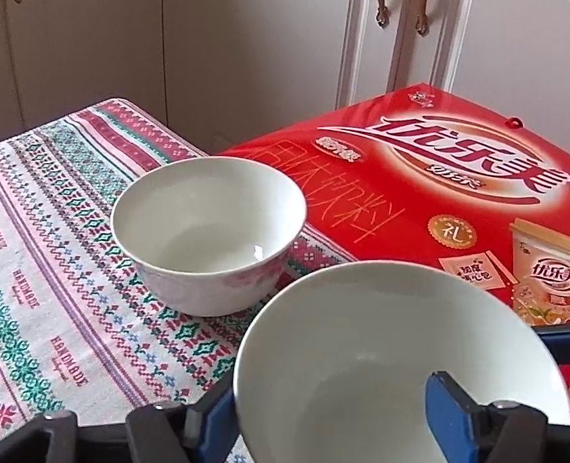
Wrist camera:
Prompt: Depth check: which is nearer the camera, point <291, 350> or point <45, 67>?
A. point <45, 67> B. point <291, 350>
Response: B.

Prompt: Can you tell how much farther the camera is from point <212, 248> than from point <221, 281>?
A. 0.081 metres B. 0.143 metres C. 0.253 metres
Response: A.

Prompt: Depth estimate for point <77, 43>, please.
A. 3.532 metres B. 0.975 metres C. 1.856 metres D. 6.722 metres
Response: B.

